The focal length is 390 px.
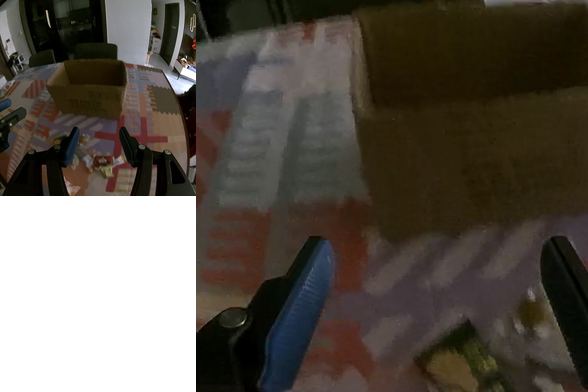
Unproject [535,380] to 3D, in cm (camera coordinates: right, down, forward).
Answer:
(10.2, 14.3, 25.4)

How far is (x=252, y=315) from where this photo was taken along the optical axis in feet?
0.252

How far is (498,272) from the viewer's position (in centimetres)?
31.9

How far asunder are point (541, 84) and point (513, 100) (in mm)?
190

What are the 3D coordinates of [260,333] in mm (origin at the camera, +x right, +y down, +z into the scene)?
(-27, 28, 72)

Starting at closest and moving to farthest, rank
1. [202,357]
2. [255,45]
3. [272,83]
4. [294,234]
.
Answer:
[202,357], [294,234], [272,83], [255,45]

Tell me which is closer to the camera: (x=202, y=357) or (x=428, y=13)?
(x=202, y=357)

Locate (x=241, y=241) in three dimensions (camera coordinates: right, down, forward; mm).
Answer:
(-150, 49, 364)

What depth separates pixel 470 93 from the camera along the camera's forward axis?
0.391 meters

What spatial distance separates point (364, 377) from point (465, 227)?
0.516 feet

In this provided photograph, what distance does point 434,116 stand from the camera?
23.1 centimetres

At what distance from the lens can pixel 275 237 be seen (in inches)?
14.39

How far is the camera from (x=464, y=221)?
33.2 cm

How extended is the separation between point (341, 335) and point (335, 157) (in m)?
0.197

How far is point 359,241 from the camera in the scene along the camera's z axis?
354mm

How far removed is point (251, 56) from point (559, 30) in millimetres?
476

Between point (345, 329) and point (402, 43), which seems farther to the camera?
point (402, 43)

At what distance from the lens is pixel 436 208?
1.023 feet

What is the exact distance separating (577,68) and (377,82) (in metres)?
0.212

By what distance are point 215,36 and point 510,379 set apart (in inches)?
69.49

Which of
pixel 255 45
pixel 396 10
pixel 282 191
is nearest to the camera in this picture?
pixel 396 10

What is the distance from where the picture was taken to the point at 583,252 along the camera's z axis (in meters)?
0.317

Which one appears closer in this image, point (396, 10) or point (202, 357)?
point (202, 357)
